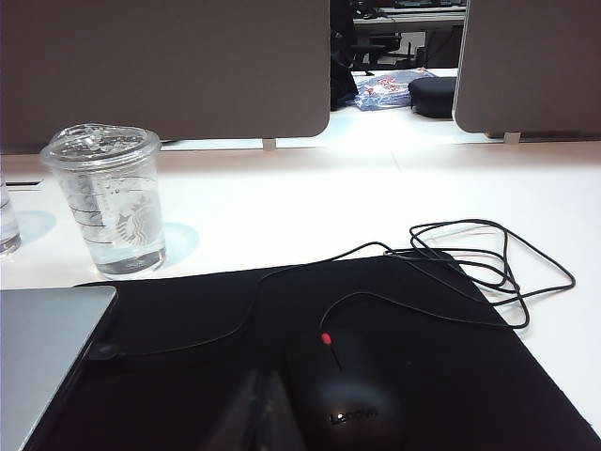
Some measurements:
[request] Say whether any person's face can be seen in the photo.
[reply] No, no face is visible.
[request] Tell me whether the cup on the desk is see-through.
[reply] Yes, it is clear.
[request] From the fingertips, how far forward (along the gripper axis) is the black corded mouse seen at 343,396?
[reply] 9.3 cm
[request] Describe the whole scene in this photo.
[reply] A white desk holds a black mat with a dark computer mouse and its cable lying across it, next to part of a flat silver-grey object. A clear lidded cup stands at the left, with part of another clear item at the photo's edge. Brownish-grey panels stand behind the desk, and through the gap between them more of an office-like area can be seen.
